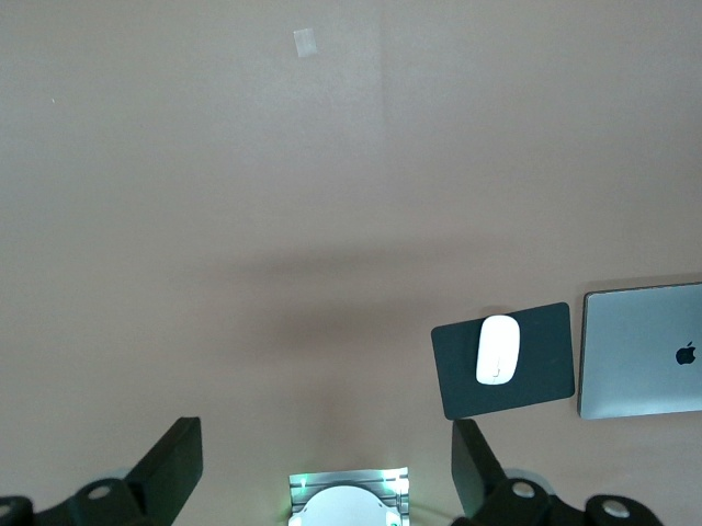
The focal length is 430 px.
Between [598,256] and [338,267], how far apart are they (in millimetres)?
370

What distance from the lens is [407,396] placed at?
0.655 m

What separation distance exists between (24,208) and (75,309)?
6.02 inches

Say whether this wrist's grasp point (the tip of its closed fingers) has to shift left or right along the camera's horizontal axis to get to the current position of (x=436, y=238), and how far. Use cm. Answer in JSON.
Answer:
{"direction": "right", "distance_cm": 12.3}

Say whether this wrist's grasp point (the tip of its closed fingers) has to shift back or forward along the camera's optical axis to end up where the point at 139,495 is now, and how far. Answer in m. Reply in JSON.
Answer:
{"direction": "back", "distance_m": 0.053}

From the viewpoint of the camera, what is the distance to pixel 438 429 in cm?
67.3

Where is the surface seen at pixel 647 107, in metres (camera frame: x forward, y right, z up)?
(0.548, 0.381, 0.208)

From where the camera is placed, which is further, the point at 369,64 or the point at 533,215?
the point at 533,215

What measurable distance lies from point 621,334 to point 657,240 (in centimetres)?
14.5

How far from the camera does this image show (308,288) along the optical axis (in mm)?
608

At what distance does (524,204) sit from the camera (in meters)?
0.580

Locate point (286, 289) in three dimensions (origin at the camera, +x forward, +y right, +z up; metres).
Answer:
(0.608, -0.097, -0.032)

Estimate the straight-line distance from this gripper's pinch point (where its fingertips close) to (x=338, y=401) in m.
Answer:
0.514

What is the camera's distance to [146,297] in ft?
1.997

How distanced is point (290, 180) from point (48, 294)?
38.8 cm

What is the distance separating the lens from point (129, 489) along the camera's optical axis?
0.357ft

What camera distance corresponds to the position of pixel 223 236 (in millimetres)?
587

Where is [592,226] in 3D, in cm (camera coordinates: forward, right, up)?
(58.9, 33.2, 5.8)

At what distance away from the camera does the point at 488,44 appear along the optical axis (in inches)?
20.71

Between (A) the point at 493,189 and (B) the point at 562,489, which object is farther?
(B) the point at 562,489

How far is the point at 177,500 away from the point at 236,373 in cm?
53.4

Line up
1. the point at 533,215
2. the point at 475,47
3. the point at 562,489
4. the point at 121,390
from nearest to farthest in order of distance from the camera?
1. the point at 475,47
2. the point at 533,215
3. the point at 121,390
4. the point at 562,489

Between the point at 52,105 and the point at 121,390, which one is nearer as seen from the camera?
the point at 52,105

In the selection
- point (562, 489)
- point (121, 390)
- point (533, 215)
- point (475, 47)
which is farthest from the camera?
point (562, 489)

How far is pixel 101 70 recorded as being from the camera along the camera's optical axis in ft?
1.734

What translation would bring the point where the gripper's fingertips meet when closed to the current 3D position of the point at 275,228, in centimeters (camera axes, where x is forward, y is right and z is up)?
(42.0, -9.8, 11.6)

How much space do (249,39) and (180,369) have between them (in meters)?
0.471
